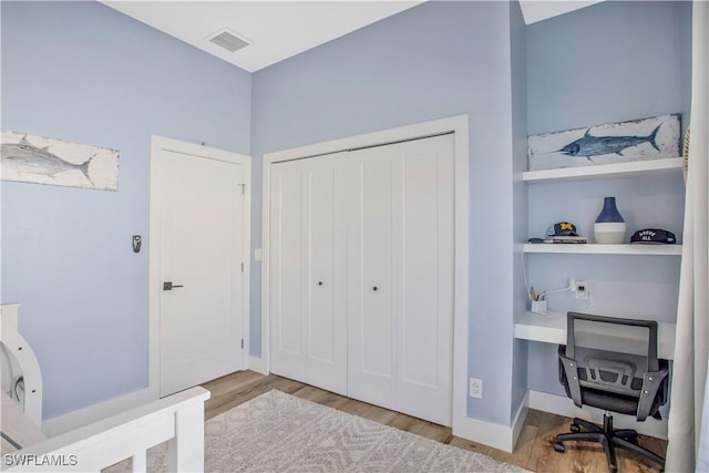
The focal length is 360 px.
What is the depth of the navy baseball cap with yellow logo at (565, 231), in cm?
247.7
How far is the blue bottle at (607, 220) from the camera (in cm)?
230.5
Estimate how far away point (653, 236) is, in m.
2.114
